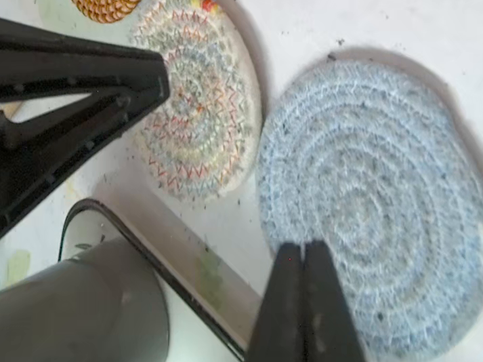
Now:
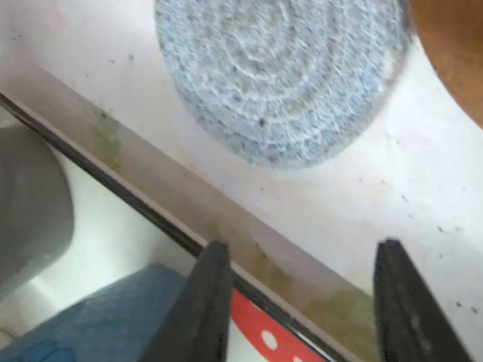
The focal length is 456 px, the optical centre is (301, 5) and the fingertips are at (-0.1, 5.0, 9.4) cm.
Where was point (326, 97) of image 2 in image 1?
[435, 279]
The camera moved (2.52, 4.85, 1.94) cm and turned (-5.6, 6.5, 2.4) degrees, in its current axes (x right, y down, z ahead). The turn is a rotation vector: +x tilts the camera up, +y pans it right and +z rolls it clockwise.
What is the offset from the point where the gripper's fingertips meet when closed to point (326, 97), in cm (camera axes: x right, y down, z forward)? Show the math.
Same point in image 1: (435, 279)
Lens distortion: small, but non-square pixels can throw off triangulation
Depth by eye ≈ 15.9 cm
Right of the camera ≈ 0.9 cm
Down from the camera ≈ 3.0 cm
Offset = (right, down, depth) - fingertips = (0.9, 3.0, 15.9) - (-0.1, 5.0, 9.4) = (1.0, -2.0, 6.5) cm
If I closed now, would that point be between the fingertips? no
